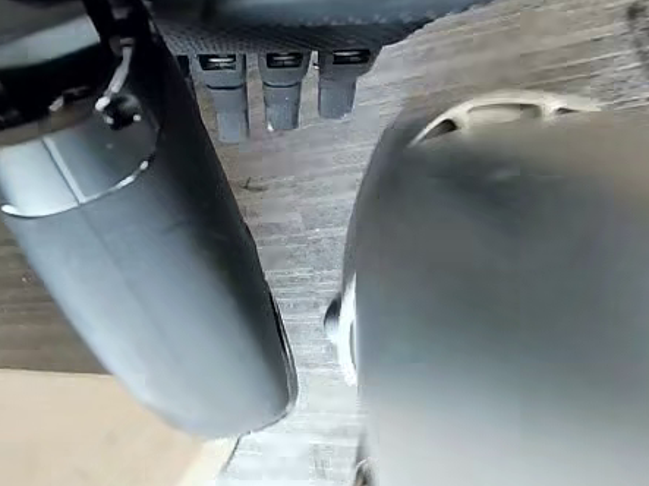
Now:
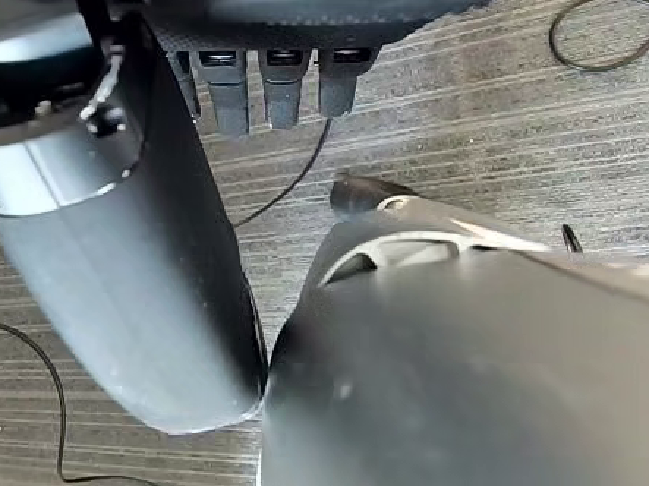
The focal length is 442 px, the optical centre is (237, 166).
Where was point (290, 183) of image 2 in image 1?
hidden
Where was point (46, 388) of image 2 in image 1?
hidden
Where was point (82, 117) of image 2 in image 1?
moved
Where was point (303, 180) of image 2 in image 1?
hidden
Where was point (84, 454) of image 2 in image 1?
hidden
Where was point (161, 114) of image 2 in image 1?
on the gripper
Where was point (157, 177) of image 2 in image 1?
on the gripper
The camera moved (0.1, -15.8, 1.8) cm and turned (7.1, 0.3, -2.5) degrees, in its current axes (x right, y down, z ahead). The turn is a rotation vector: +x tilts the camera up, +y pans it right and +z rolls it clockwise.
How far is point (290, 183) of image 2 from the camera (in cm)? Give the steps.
In image 1: hidden, so can't triangulate
Depth ≈ 60.2 cm
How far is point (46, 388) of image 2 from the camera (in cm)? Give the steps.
In image 1: hidden, so can't triangulate
Depth ≈ 72.7 cm
